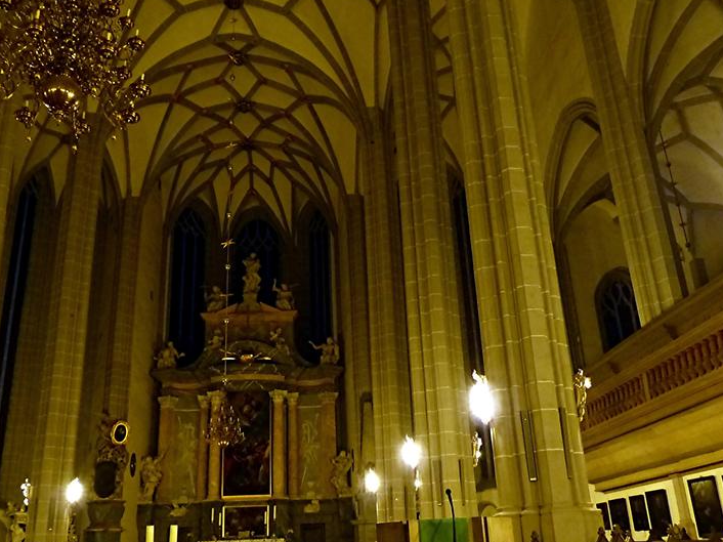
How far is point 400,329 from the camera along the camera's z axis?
16015 mm

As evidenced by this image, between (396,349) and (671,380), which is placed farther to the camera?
(396,349)

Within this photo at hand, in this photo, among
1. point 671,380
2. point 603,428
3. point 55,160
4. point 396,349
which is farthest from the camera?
point 55,160

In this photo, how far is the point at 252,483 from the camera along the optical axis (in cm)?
2074

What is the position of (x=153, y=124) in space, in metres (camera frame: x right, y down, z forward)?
(-6.25, -4.39, 20.79)

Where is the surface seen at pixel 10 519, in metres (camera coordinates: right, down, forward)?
(-7.96, 5.64, 15.42)

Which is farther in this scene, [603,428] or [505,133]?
[603,428]

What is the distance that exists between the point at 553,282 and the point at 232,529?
50.9 ft

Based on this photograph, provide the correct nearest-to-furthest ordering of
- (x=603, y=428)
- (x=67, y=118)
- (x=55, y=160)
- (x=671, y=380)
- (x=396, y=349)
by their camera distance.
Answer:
(x=67, y=118) < (x=671, y=380) < (x=603, y=428) < (x=396, y=349) < (x=55, y=160)

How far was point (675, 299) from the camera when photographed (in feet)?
34.5

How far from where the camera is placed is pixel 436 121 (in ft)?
40.3

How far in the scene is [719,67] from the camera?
14.7 meters

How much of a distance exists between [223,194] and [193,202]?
1.14 meters

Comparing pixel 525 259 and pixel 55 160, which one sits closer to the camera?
pixel 525 259

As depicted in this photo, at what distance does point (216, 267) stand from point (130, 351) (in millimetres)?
5688

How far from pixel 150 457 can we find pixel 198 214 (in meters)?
8.87

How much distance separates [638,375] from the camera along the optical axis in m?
10.6

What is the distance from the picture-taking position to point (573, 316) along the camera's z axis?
19222 mm

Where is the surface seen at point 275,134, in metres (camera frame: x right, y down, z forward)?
(-2.81, -4.46, 22.84)

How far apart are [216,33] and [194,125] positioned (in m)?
3.86

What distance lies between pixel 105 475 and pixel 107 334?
5742mm

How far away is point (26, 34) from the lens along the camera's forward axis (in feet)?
21.8

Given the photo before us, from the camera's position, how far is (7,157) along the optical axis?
11221 mm
